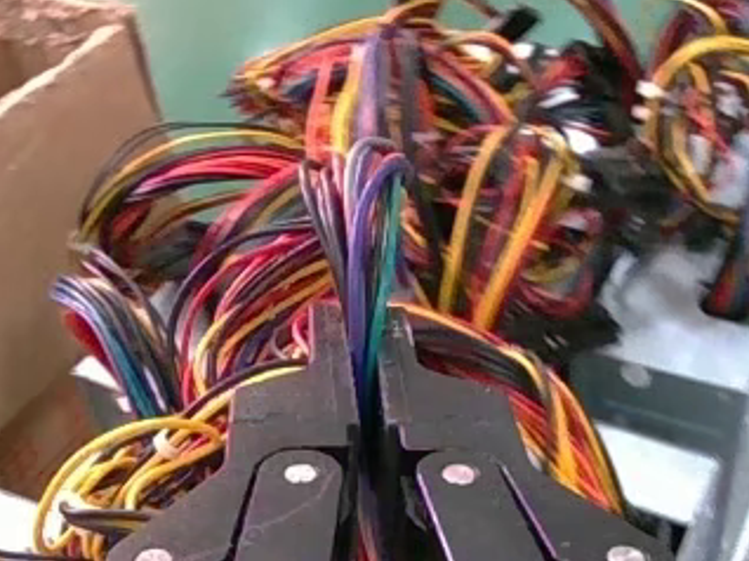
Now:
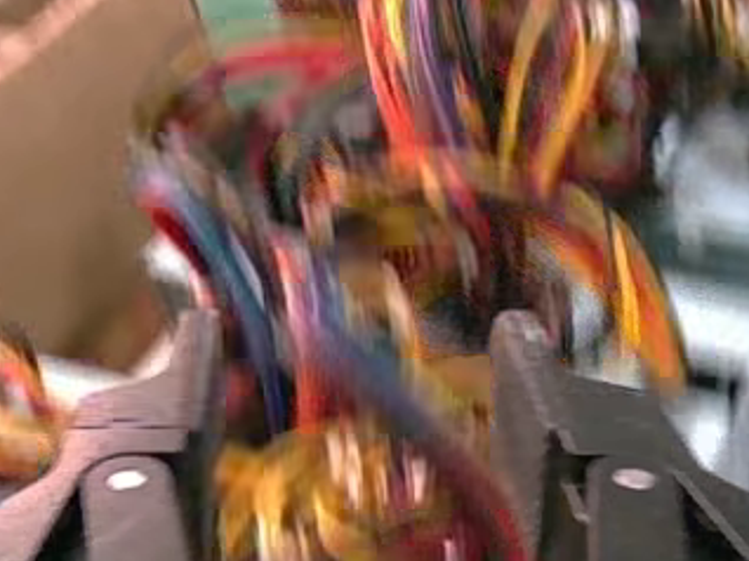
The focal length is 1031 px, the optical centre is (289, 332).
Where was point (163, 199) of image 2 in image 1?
[86, 327]
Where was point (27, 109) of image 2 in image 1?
out of view
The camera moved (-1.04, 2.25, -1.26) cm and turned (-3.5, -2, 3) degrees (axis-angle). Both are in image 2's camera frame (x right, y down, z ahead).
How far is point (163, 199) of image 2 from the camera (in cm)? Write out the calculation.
In image 1: (86, 327)
Lens distortion: small
With the camera's turn undone = (86, 327) rotated by (3.5, 2, -3) degrees = (121, 274)
Disparity in y = 274 - 199 = 75 px
Pixels from centre = 274 - 332 = -58 px
Depth = (focal length · move down - pixels from centre · move ahead) / disparity = (1031 · 2.25 - (-58) · (-1.26)) / 75 = (2319.75 - 73.08) / 75 = 2246.67 / 75 = 30.0 cm
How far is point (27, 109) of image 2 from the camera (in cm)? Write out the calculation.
In image 1: out of view, so can't triangulate
Depth ≈ 45.6 cm
